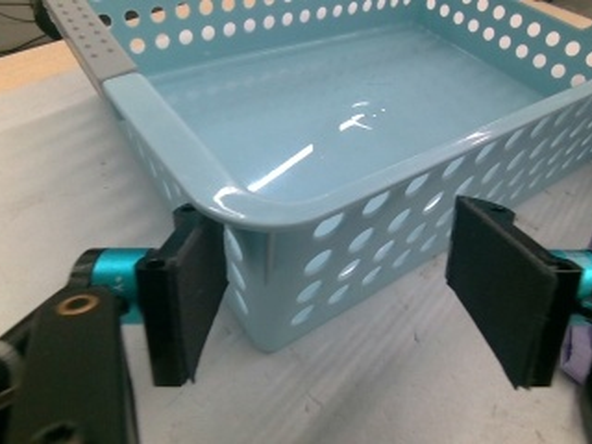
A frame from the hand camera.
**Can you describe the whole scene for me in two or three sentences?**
A light blue plastic basket with rows of round and oval holes in its sides sits on a pale, slightly marked surface, and it looks empty in the part that can be seen. Two black gripper fingers with teal parts reach in from the left and right, on either side of the basket's near corner. A bit of something purple shows at the right edge.

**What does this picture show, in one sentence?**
It shows a robot gripper's black fingers open around the corner of a light blue perforated plastic basket on a pale surface.

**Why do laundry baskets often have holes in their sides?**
To let air circulate

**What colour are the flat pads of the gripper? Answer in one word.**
Black

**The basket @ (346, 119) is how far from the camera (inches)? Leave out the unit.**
9.7

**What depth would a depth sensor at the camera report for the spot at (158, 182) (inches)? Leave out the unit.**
7.3

